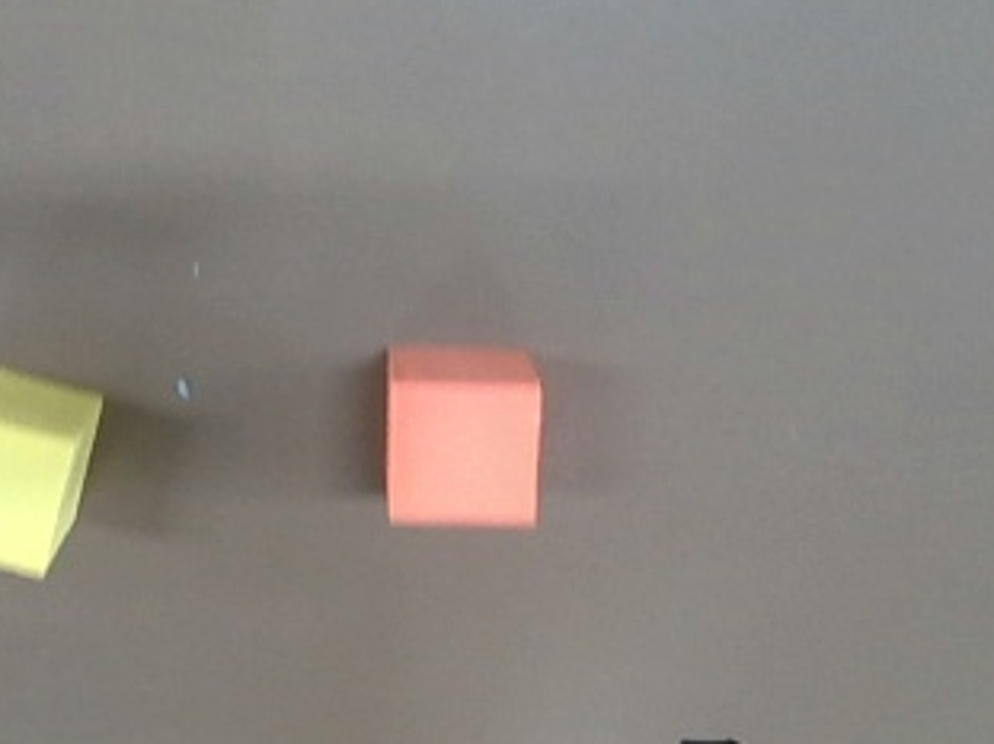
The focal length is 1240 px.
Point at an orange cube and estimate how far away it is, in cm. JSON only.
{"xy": [465, 400], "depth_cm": 50.4}
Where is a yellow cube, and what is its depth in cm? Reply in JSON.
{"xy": [11, 432], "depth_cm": 50.2}
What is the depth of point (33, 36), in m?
0.520
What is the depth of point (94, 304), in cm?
55.0
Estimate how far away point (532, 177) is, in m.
0.541
